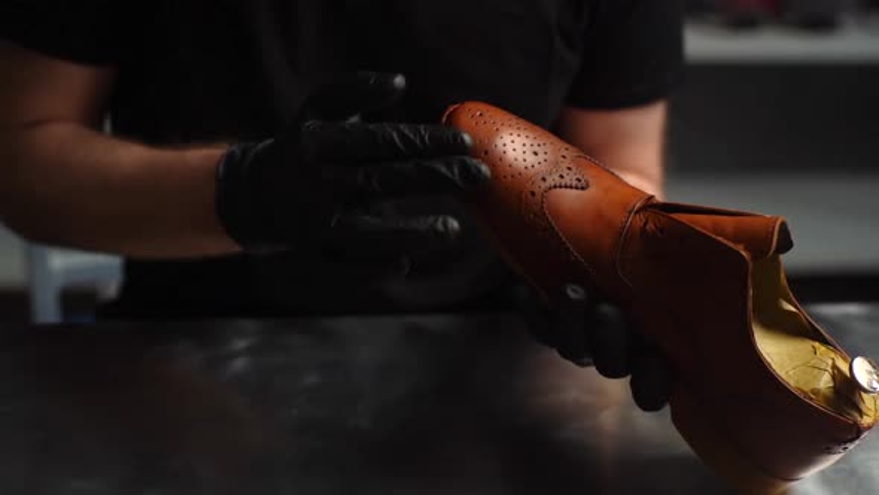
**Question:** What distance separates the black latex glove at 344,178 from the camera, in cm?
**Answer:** 116.9

